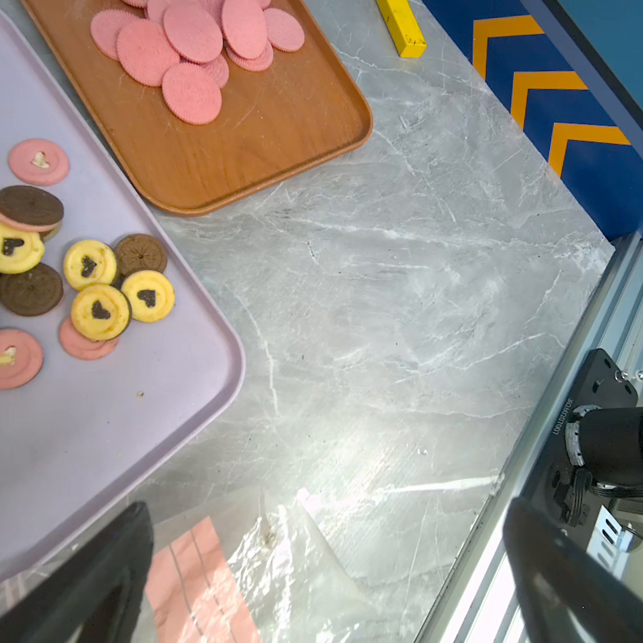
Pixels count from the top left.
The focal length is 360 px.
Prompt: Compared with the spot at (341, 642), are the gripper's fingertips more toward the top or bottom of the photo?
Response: Top.

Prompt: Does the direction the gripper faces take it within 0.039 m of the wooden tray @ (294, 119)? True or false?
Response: False.

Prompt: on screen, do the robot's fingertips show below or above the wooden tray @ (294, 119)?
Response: Below.

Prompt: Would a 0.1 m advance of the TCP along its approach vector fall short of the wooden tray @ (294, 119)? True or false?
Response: True.

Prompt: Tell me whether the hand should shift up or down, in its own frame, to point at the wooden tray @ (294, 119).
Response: Up.

